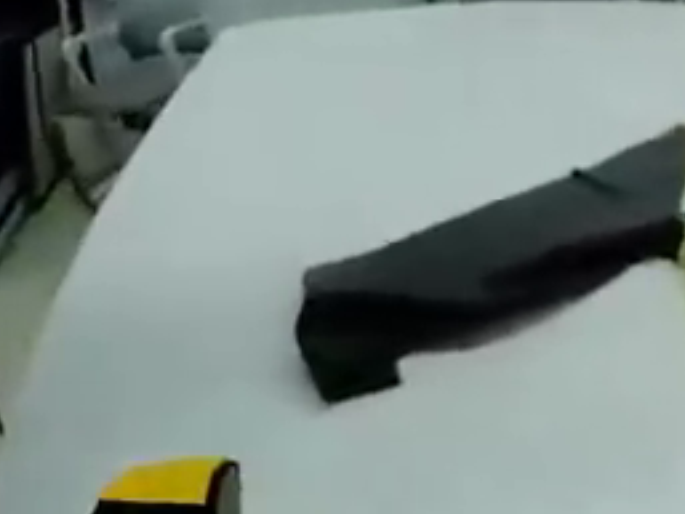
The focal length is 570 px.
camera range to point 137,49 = 205.0 centimeters
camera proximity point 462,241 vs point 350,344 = point 350,344
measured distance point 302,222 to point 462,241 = 11.7 centimeters
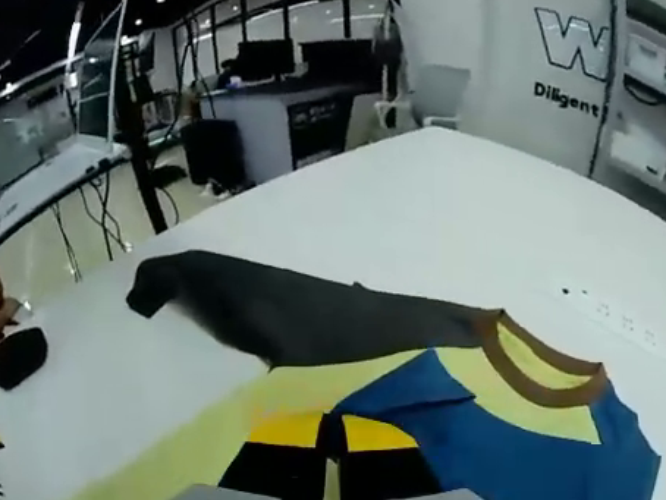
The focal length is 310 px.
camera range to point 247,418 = 18.9 centimeters
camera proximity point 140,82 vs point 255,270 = point 255,270
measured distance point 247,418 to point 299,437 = 13.0 centimeters
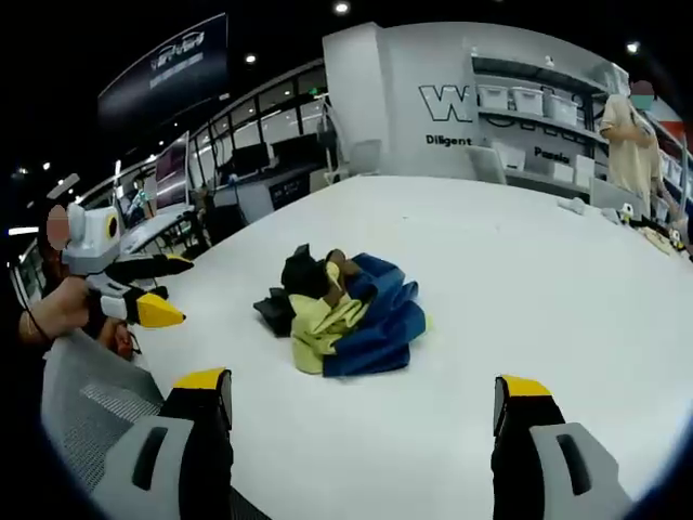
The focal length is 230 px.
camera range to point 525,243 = 39.3 centimeters
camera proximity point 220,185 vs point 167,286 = point 167,286
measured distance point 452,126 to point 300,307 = 268.2 centimeters
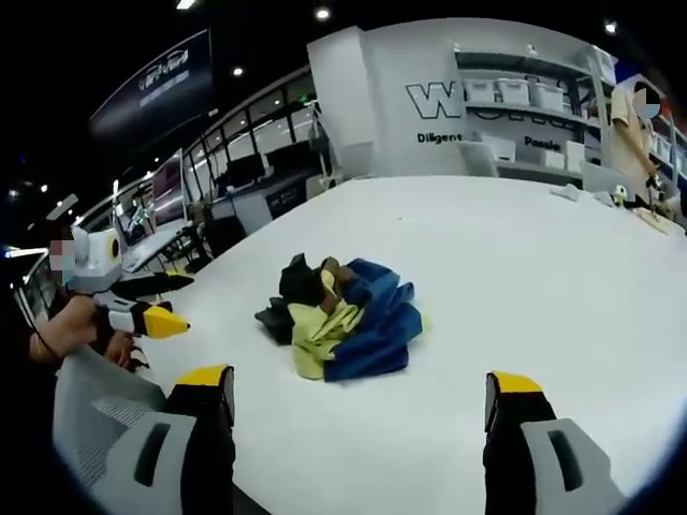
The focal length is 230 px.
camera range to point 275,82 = 263.1 centimeters
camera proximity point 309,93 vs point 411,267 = point 411,267
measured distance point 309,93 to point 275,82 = 68.5 centimeters
